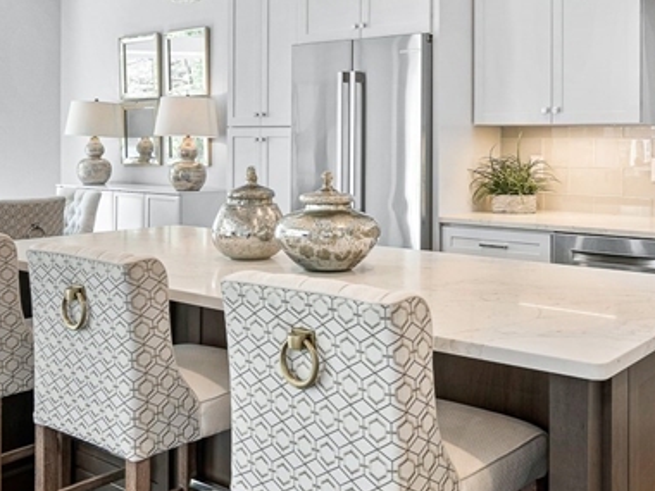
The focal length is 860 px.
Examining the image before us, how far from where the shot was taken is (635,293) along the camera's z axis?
2113 millimetres

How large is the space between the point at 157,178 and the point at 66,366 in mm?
4583

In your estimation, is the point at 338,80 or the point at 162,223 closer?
the point at 338,80

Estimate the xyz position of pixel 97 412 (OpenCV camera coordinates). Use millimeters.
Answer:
(-547, 392, 2192)

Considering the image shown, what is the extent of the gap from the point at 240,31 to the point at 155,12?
1.77 m

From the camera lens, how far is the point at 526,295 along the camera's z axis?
2133mm

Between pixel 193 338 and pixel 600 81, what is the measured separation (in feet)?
7.44

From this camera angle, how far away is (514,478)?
1.81 meters

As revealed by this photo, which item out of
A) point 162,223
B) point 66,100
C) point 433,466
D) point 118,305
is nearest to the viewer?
point 433,466

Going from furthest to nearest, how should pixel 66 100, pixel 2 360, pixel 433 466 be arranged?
1. pixel 66 100
2. pixel 2 360
3. pixel 433 466

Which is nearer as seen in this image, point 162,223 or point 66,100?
point 162,223

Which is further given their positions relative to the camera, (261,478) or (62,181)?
(62,181)

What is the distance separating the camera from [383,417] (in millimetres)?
1545

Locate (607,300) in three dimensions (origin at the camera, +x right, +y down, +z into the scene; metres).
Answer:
(0.68, 0.13, 2.04)

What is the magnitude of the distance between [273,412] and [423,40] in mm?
2770

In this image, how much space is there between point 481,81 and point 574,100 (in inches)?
21.1

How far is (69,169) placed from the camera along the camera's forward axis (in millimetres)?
7676

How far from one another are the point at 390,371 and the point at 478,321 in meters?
0.39

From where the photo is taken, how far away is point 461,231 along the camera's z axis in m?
4.11

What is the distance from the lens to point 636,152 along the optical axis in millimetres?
4144

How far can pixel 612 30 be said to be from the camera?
3827 millimetres

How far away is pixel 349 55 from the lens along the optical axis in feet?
14.5

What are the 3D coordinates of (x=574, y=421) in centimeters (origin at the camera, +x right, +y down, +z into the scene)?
(47, 33, 164)
